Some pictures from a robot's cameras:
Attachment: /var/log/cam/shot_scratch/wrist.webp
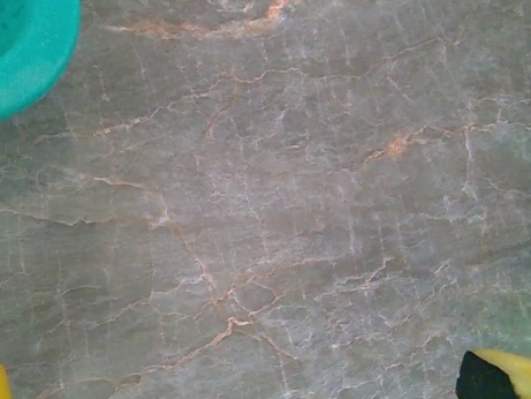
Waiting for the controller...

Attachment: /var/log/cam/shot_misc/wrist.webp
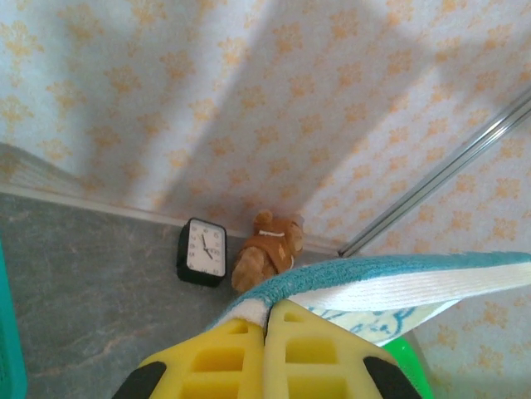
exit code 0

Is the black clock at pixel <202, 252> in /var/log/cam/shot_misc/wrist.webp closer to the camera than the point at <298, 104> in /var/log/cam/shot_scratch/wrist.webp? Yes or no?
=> No.
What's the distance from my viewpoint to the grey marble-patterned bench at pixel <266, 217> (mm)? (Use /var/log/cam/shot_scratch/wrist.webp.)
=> 256 millimeters.
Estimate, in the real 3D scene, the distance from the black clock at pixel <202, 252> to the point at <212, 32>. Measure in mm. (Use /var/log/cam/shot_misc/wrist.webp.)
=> 433 millimeters.
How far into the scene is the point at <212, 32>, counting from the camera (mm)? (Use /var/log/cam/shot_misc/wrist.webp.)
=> 505 millimeters.
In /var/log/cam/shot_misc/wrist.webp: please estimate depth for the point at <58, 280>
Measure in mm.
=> 552 millimeters.
